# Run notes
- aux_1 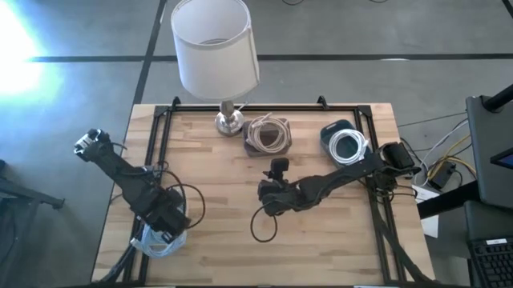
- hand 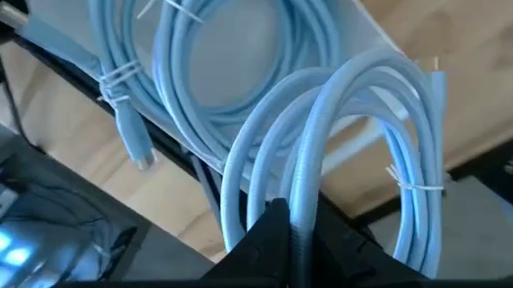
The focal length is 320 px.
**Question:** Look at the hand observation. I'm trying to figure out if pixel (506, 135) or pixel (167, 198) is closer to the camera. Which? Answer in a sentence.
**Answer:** Looking at pixel (506, 135) and pixel (167, 198), what sits nearer the lens is pixel (506, 135).

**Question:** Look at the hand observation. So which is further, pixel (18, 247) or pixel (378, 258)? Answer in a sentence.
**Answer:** When pixel (18, 247) and pixel (378, 258) are compared by camera distance, the farther is pixel (18, 247).

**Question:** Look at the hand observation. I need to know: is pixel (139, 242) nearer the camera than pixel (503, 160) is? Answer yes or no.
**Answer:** No

